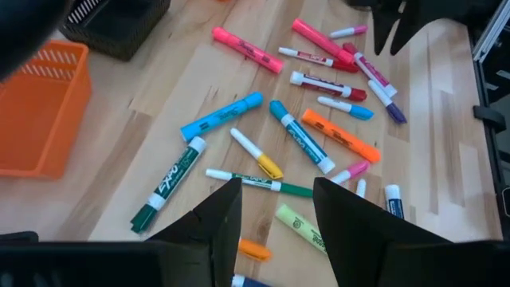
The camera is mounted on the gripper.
(1) Is the green marker at (142, 219) left or right of the gripper, and by how much (centimetres)? Reply in plain English.
Solution: That's 13 centimeters to the left.
(2) What planar move lines the claw up with the red marker at (331, 63), no forward motion (centimetres)? Reply in plain English.
Solution: Shift it 11 centimeters to the right and 4 centimeters up.
(3) I need to point straight at the black basket at (108, 24). How much left/right, how much up/down (centimetres)? Reply in plain English.
Solution: That's 23 centimeters to the left and 10 centimeters up.
(4) Looking at this wrist-camera photo, should the end effector go up or down to be pointed right at the green marker at (142, 219)? Reply in plain English.
Solution: Looks like down.
